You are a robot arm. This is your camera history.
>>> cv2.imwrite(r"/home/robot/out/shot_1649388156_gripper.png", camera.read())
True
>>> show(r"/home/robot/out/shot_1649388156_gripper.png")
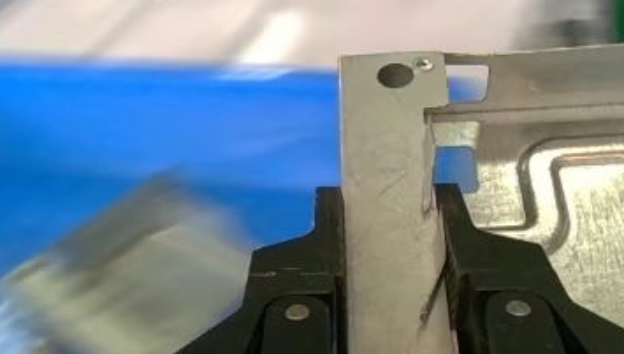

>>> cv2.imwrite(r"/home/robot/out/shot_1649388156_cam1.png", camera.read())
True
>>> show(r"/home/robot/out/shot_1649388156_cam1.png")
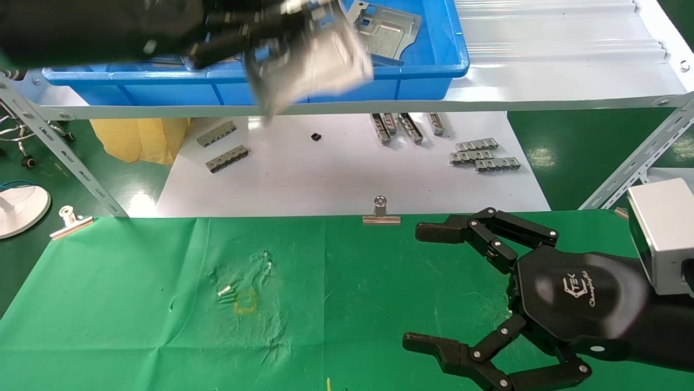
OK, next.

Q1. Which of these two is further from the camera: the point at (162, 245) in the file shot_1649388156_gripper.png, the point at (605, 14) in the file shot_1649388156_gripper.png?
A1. My answer is the point at (605, 14) in the file shot_1649388156_gripper.png.

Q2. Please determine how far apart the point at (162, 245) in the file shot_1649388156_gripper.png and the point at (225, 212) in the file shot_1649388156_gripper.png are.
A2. Approximately 38 millimetres.

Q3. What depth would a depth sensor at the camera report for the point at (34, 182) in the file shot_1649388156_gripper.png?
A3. Maybe 457 millimetres.

